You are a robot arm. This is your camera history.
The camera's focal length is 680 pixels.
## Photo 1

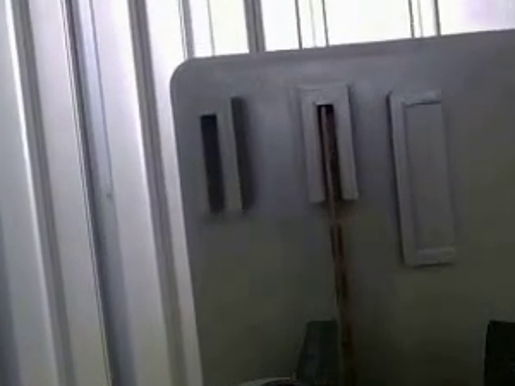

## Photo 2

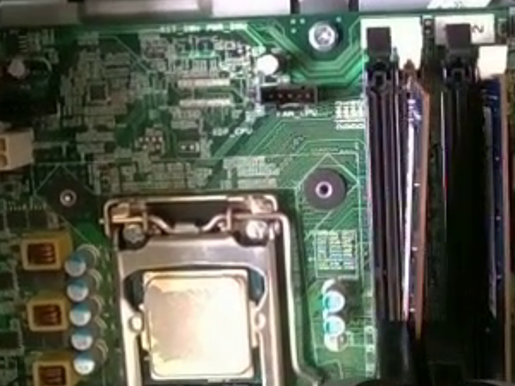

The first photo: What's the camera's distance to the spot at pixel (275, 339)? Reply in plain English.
The camera is separated from the spot at pixel (275, 339) by 239mm.
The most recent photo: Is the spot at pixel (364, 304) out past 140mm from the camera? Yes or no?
Yes
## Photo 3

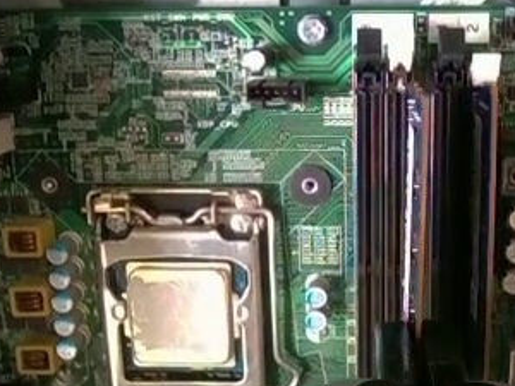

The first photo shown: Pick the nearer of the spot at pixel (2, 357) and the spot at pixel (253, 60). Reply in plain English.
Of the spot at pixel (2, 357) and the spot at pixel (253, 60), the camera is closer to the spot at pixel (253, 60).
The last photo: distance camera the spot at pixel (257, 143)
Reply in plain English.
The range from the camera to the spot at pixel (257, 143) is 192mm.
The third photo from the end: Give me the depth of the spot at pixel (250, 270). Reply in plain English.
Looking through the camera, the spot at pixel (250, 270) is about 237mm away.
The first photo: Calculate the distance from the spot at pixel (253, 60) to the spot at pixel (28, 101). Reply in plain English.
A string stretched from the spot at pixel (253, 60) to the spot at pixel (28, 101) would measure 81mm.
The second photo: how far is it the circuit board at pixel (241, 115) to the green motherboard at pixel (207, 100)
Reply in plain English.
The vector from the circuit board at pixel (241, 115) to the green motherboard at pixel (207, 100) has a length of 11mm.
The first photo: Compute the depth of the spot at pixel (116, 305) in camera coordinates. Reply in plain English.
The distance between the lens and the spot at pixel (116, 305) is 254mm.
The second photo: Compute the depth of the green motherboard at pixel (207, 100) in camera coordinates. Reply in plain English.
The estimated depth of the green motherboard at pixel (207, 100) from the camera is 196mm.
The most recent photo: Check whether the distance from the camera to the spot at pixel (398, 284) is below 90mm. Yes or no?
No
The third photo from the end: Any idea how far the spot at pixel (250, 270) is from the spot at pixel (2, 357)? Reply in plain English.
The spot at pixel (250, 270) and the spot at pixel (2, 357) sit about 96mm from each other.
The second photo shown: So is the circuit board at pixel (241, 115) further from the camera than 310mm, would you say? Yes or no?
No
